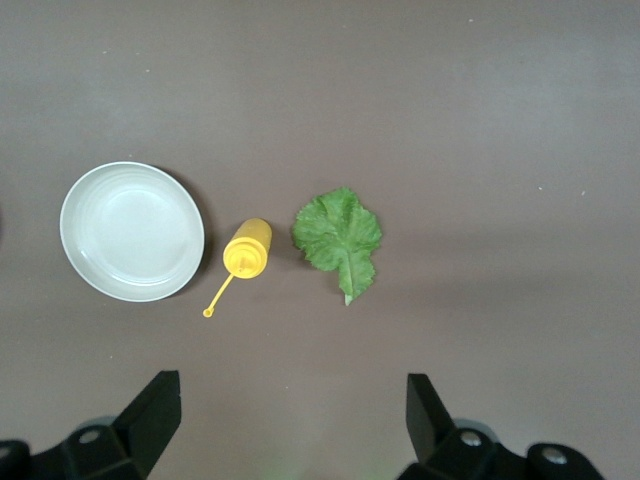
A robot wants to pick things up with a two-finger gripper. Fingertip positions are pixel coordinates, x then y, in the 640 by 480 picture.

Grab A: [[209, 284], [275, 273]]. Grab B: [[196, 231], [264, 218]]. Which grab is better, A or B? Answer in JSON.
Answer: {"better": "A", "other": "misses"}

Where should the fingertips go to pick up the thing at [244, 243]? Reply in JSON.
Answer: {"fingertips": [[217, 251], [269, 275]]}

